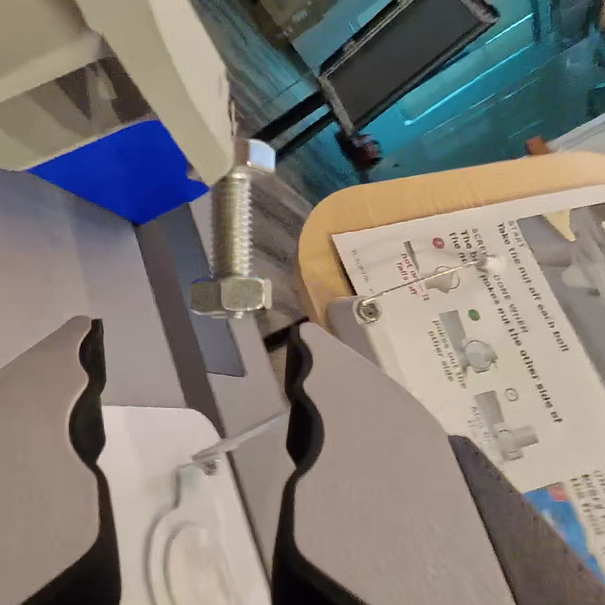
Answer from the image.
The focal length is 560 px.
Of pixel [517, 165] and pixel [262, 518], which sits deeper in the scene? pixel [262, 518]
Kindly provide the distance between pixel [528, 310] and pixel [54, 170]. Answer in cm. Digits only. 31
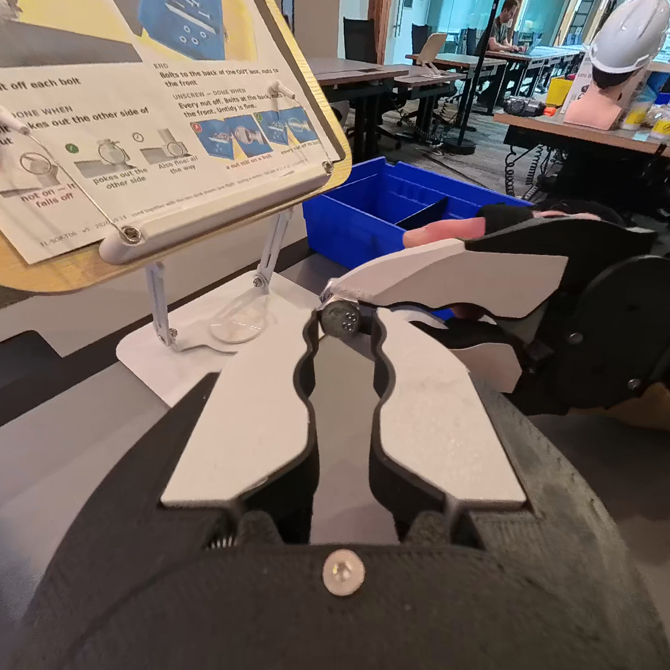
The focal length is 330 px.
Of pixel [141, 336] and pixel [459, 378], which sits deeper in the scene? pixel [141, 336]
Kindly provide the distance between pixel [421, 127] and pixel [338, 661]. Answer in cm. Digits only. 434
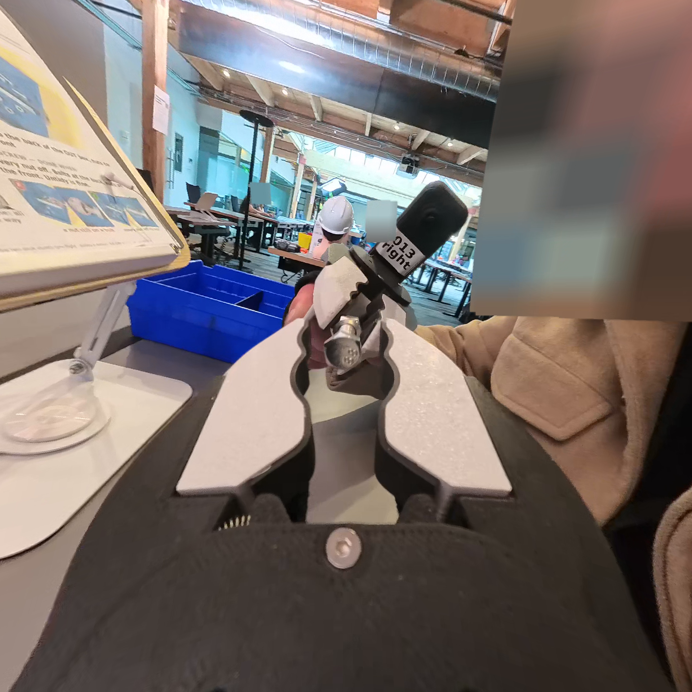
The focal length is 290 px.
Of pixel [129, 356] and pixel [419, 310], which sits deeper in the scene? pixel [419, 310]
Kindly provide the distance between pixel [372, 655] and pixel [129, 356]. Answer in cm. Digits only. 49
